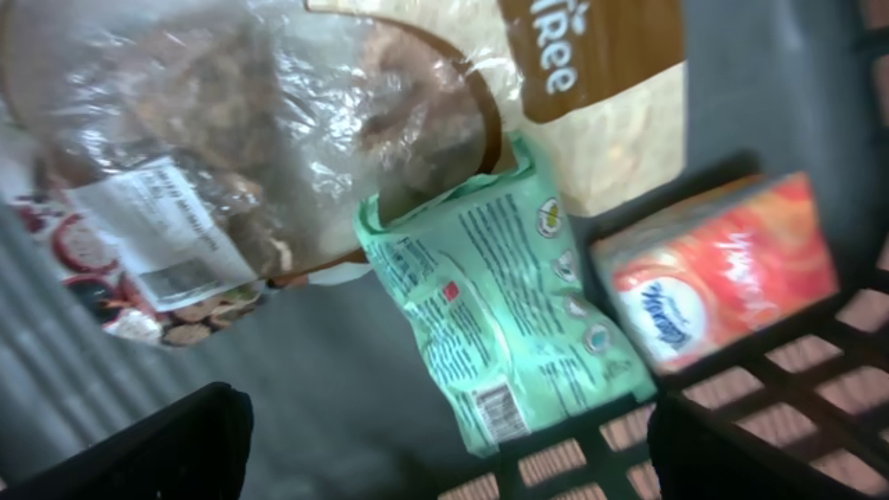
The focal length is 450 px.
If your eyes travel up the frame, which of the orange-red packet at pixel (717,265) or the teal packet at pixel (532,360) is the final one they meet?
the orange-red packet
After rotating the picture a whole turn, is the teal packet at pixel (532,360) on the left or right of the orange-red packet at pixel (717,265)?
left
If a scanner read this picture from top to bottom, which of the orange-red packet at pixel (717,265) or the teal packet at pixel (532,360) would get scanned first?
the orange-red packet
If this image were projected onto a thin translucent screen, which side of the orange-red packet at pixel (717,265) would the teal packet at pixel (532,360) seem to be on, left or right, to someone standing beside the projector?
left
